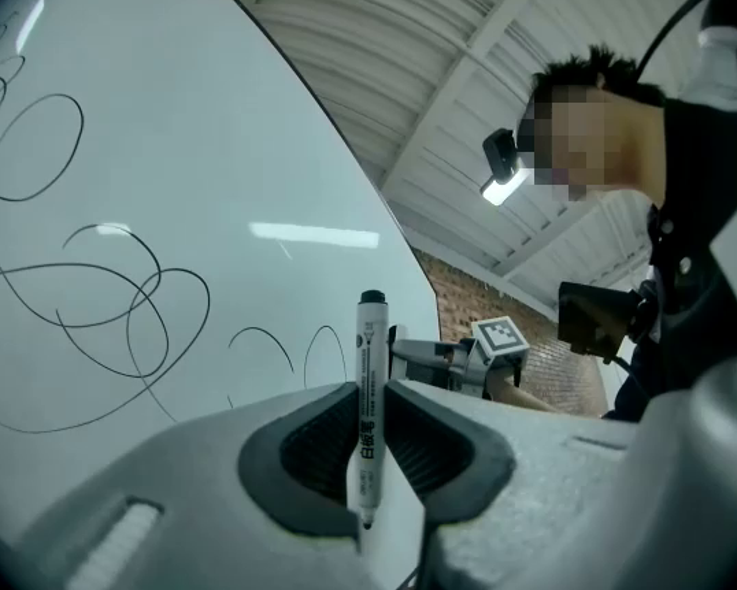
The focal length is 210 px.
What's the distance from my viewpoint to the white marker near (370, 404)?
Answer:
Roughly 9.8 centimetres from the viewpoint.
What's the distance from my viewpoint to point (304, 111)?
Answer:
Roughly 30.8 centimetres from the viewpoint.
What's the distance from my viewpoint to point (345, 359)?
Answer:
Roughly 26.2 centimetres from the viewpoint.
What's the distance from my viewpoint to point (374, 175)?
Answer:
Roughly 164.5 centimetres from the viewpoint.
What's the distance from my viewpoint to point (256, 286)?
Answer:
Roughly 17.6 centimetres from the viewpoint.
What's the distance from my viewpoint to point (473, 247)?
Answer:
Roughly 217.5 centimetres from the viewpoint.
